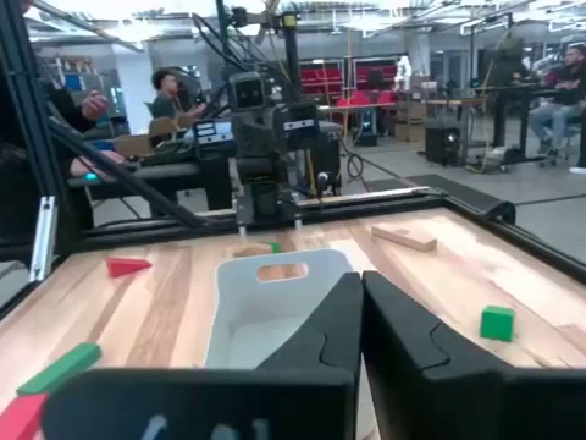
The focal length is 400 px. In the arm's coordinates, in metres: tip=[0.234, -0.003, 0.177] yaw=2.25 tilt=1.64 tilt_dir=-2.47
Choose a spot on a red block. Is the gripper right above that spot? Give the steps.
Red block: at (18, 414)
Spot straight below the gripper: below the image
Offset right in the image ≈ -0.263 m
Offset up in the image ≈ 0.150 m
Image right, in the arm's axes = (cos(yaw), sin(yaw)) = (cos(2.25), sin(2.25)) = (-0.628, 0.778)
Image up, in the arm's axes = (-sin(yaw), cos(yaw)) = (-0.778, -0.628)
Move = offset right × image right + offset up × image up = -0.263 × (-0.628, 0.778) + 0.150 × (-0.778, -0.628) = (0.048, -0.299) m
Target = tip + move = (0.234, -0.003) + (0.048, -0.299) = (0.282, -0.302) m
Distance to move = √(0.048² + (-0.299)²) = 0.303 m
Lined up (within 0.02 m)? 0.303 ≥ 0.02, so no
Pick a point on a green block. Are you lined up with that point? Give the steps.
Green block: at (81, 358)
Spot straight below the gripper: below the image
Offset right in the image ≈ -0.263 m
Offset up in the image ≈ 0.232 m
Image right, in the arm's axes = (cos(yaw), sin(yaw)) = (cos(2.25), sin(2.25)) = (-0.628, 0.778)
Image up, in the arm's axes = (-sin(yaw), cos(yaw)) = (-0.778, -0.628)
Move = offset right × image right + offset up × image up = -0.263 × (-0.628, 0.778) + 0.232 × (-0.778, -0.628) = (-0.015, -0.350) m
Target = tip + move = (0.234, -0.003) + (-0.015, -0.350) = (0.219, -0.353) m
Distance to move = √((-0.015)² + (-0.350)²) = 0.350 m
Lined up (within 0.02 m)? 0.350 ≥ 0.02, so no
